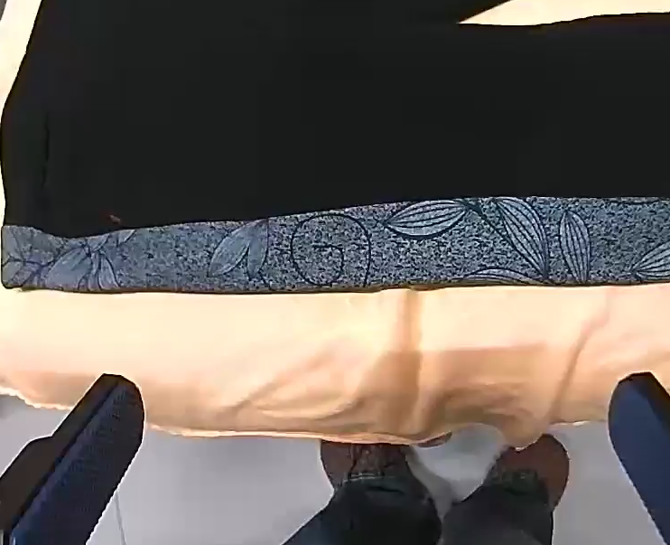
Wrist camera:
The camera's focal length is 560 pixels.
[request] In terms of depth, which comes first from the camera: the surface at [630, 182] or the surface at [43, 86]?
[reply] The surface at [630, 182].
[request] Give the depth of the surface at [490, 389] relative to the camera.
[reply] About 31.6 centimeters from the camera.
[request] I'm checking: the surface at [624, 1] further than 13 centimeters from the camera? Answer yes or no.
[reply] yes
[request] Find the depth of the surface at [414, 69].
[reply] 30.7 centimeters from the camera.
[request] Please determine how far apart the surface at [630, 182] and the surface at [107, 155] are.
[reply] It's about 32.9 centimeters.
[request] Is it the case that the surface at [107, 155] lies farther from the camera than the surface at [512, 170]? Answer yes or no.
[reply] yes
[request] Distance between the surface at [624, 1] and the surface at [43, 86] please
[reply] Straight line: 42.6 centimeters.
